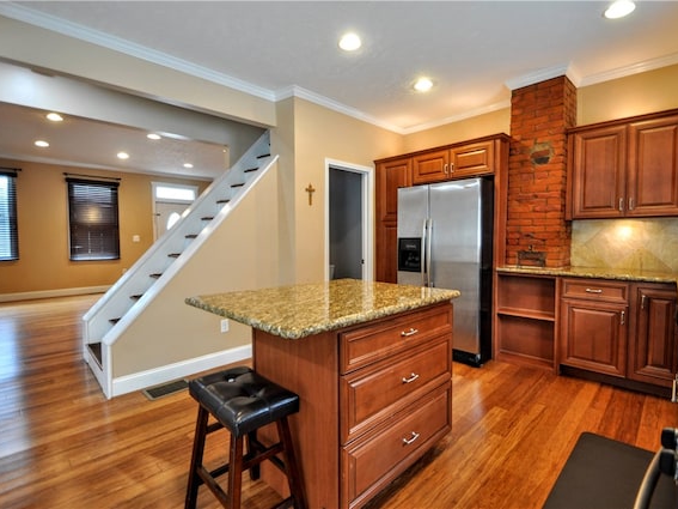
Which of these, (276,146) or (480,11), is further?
(276,146)

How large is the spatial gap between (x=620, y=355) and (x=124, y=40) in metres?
4.58

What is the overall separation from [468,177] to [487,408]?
218 cm

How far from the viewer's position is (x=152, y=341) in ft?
10.1

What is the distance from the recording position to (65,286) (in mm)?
7248

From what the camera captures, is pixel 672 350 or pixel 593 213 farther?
pixel 593 213

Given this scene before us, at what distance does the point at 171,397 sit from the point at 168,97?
8.17ft

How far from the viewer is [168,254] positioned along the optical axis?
4.26 metres

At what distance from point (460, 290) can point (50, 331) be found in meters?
5.20

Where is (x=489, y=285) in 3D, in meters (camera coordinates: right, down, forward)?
(1.47, 0.30, 3.54)

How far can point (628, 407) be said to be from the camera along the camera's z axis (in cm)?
261

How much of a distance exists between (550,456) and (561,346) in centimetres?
137

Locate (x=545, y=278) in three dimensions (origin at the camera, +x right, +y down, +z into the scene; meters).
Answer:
(1.90, 0.22, 3.32)

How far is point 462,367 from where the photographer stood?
136 inches

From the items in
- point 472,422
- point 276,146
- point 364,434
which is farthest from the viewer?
point 276,146

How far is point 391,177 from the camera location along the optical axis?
176 inches

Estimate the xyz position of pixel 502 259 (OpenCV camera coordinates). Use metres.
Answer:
(1.64, 0.05, 3.62)

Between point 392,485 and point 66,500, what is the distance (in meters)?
1.60

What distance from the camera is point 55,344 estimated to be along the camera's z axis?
4.20 metres

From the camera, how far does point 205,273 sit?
11.0ft

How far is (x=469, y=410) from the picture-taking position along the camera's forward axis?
102 inches

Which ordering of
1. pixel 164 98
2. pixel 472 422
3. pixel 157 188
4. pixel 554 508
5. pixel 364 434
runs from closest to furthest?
pixel 554 508, pixel 364 434, pixel 472 422, pixel 164 98, pixel 157 188

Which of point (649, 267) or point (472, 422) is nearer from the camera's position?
point (472, 422)
